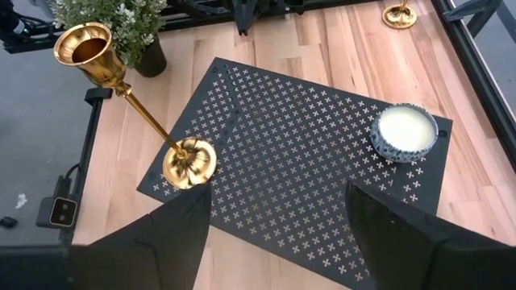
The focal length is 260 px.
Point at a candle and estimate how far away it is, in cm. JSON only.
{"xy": [407, 130], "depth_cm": 27.0}
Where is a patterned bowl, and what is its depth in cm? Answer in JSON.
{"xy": [400, 150], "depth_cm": 26.1}
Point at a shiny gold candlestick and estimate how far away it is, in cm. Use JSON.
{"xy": [83, 48], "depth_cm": 15.7}
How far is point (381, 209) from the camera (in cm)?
8.0
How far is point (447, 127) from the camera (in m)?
0.300
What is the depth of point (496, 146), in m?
0.418
